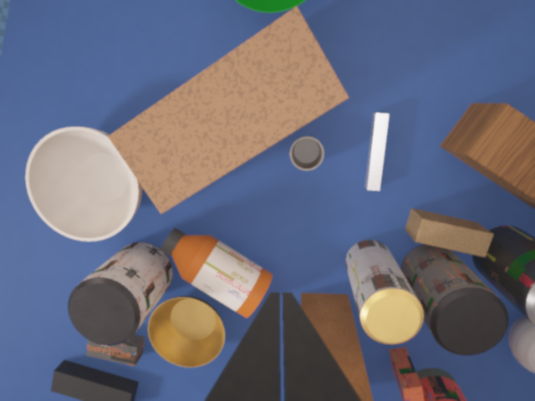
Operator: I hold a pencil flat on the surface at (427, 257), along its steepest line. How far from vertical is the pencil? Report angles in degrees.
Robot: 0
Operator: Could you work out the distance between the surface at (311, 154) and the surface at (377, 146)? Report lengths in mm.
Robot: 71
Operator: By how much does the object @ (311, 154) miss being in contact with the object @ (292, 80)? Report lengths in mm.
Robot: 11
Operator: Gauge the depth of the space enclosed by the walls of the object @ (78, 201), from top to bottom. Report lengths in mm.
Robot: 50
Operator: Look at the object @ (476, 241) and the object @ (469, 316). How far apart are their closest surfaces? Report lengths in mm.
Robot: 7
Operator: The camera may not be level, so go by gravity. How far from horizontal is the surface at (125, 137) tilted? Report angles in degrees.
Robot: 0
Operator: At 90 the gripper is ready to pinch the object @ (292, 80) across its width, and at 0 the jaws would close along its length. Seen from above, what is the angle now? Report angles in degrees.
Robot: 31
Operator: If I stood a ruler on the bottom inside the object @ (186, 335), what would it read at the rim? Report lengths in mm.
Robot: 31
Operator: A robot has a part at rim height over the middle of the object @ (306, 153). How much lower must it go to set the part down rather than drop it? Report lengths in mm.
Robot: 26
